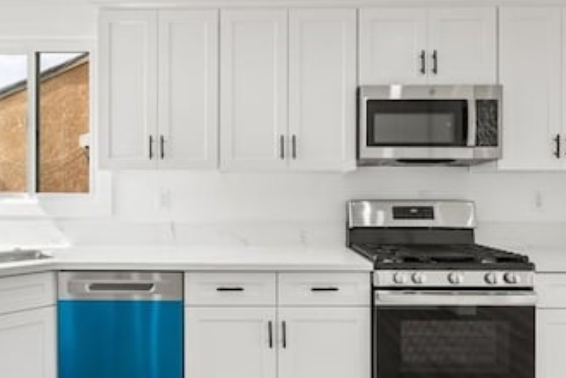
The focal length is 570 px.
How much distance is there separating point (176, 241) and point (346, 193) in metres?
1.10

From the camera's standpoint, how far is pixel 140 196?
3502 millimetres

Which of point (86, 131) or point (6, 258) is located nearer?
point (6, 258)

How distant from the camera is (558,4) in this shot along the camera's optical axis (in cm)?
326

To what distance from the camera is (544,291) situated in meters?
2.90

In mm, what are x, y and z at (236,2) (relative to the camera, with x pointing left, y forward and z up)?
(263, 3139, 1032)

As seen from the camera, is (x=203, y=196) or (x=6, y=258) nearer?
(x=6, y=258)

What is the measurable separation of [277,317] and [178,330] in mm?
504

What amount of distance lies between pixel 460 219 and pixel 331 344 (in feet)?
4.03

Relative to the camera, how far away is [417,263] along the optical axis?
2.84 m

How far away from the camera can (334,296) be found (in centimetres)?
283

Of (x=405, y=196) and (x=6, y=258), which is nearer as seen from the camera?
(x=6, y=258)

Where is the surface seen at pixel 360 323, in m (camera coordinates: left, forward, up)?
(-0.38, 2.83, -0.67)

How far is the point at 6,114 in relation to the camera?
11.7 ft

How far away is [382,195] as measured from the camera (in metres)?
3.54

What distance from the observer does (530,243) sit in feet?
11.9

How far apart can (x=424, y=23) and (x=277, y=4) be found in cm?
82

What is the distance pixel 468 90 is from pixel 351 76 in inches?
25.1

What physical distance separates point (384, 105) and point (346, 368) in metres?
1.41

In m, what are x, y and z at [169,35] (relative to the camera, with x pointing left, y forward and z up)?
(0.64, 3.14, 0.86)

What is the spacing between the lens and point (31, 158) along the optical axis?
356 cm
